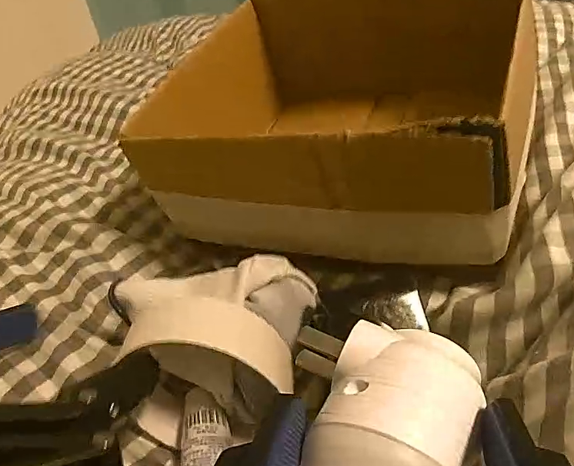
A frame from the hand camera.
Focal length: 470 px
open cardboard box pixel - (349, 138)
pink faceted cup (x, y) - no pink faceted cup visible
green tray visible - no
